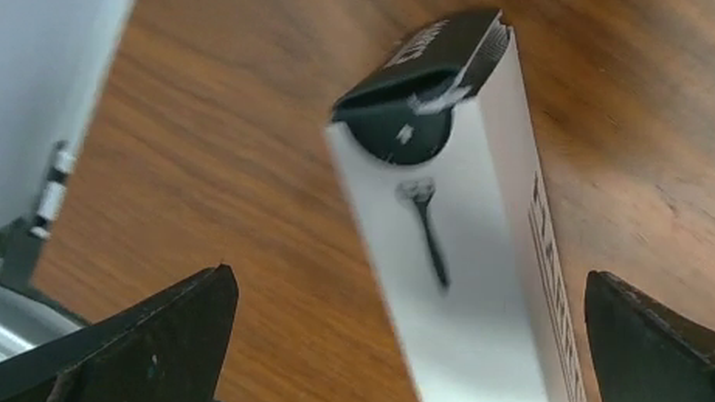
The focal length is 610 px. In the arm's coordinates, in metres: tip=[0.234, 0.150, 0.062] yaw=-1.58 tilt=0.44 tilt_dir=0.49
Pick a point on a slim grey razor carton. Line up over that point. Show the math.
Slim grey razor carton: pixel (433, 137)
Spot straight below the gripper: (407, 281)
Gap right in the picture: about 0.009 m
Gap up in the picture: about 0.043 m
Picture right, in the arm's axes = (cos(yaw), sin(yaw)) = (cos(-1.58), sin(-1.58)) = (-0.009, -1.000)
Picture up, in the arm's axes = (-sin(yaw), cos(yaw)) = (1.000, -0.009)
Move = gap right * picture right + gap up * picture up = 0.009 * (-0.009, -1.000) + 0.043 * (1.000, -0.009) = (0.043, -0.009) m
Goal = tip + move = (0.234, 0.150) + (0.043, -0.009) = (0.277, 0.141) m
Length of the move = sqrt(0.043^2 + (-0.009)^2) = 0.044 m
Lined up before the move (within 0.02 m)? 0.044 >= 0.02, so no
